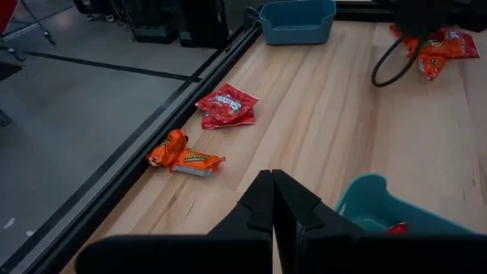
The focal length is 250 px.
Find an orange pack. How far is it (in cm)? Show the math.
Location: (196, 164)
Edge pixels: (195, 174), (199, 153)
Apparent span = √((199 - 195)² + (174 - 153)²) = 21 px
Real span ≈ 2.7 cm
Distance = focal length · real span / apparent span = 250 · 2.7 / 21 = 32.1 cm
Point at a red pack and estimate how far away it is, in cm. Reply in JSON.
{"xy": [227, 103], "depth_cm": 38.2}
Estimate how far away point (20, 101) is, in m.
2.23
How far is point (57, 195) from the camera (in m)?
1.42
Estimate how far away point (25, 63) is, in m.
2.83
